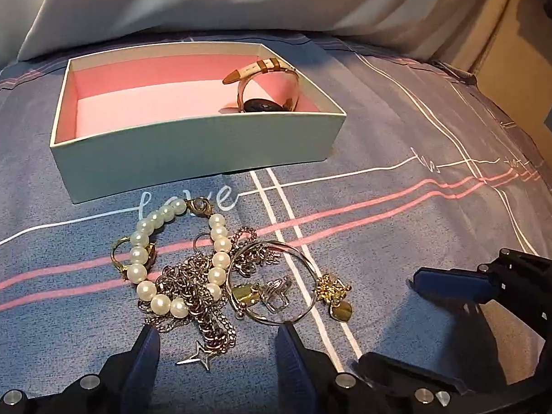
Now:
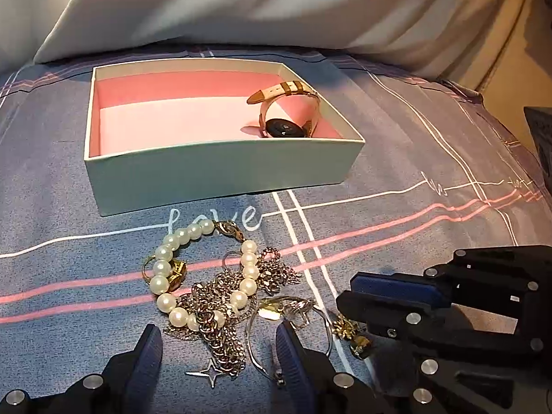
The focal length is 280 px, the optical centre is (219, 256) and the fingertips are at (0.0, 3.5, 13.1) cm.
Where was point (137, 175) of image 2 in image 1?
[104, 158]
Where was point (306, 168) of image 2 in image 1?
[285, 144]
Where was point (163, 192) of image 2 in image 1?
[136, 175]
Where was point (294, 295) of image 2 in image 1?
[273, 276]
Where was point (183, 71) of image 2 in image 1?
[160, 56]
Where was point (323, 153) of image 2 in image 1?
[302, 127]
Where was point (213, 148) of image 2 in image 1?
[184, 125]
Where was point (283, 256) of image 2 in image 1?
[261, 236]
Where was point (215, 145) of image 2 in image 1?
[187, 122]
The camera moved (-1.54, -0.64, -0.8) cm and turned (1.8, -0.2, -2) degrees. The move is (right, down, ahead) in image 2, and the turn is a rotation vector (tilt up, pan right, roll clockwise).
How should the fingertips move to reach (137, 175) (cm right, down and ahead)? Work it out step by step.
In image 1: (104, 158)
Lens distortion: too large to triangulate
Depth by eye ~ 15.3 cm
Right of the camera ~ -4.8 cm
Down from the camera ~ -4.7 cm
From the fingertips = (right, down, depth) - fingertips = (-4.8, -4.7, 15.3) - (0.0, 3.5, 13.1) = (-4.8, -8.2, 2.2) cm
Would closing now pinch that exact spot? no
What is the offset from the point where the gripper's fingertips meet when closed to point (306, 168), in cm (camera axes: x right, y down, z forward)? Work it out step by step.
In image 1: (285, 144)
Lens distortion: too large to triangulate
Depth by eye ~ 19.3 cm
Right of the camera ~ 6.5 cm
Down from the camera ~ -6.5 cm
From the fingertips = (right, down, depth) - fingertips = (6.5, -6.5, 19.3) - (0.0, 3.5, 13.1) = (6.5, -10.0, 6.2) cm
Would closing now pinch that exact spot? no
